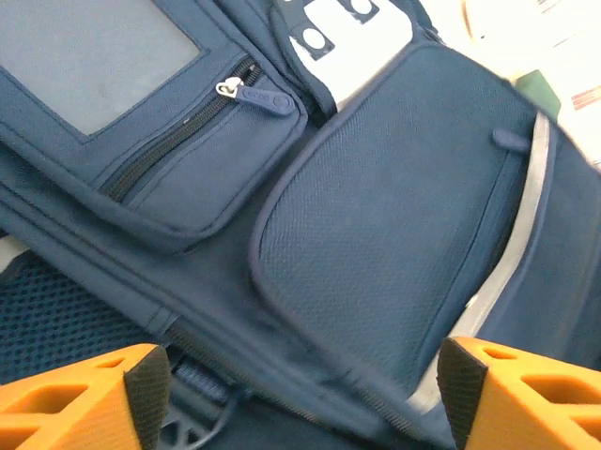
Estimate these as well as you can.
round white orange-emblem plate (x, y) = round white orange-emblem plate not visible
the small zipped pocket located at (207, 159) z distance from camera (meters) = 0.181
